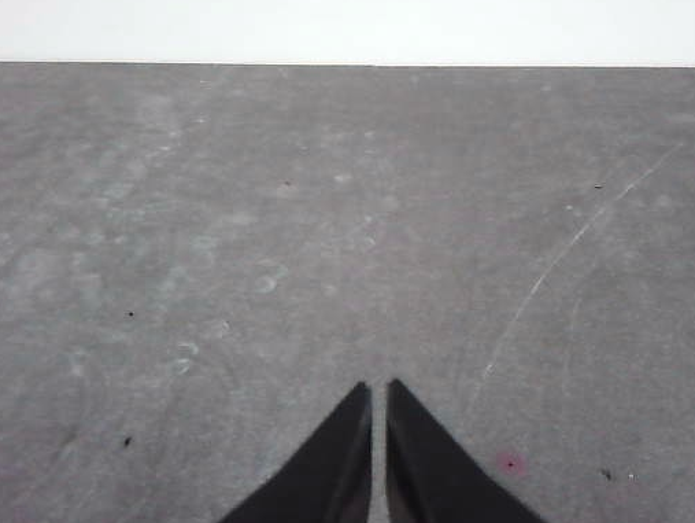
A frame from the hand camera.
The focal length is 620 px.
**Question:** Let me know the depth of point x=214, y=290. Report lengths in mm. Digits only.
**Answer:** 349

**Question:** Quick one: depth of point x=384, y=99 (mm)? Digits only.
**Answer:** 591

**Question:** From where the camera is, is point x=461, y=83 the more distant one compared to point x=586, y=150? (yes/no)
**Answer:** Yes

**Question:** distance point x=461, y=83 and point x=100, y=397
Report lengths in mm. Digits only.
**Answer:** 474

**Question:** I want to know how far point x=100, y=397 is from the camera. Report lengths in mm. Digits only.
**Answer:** 286

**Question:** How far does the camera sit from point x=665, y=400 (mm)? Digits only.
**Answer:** 273

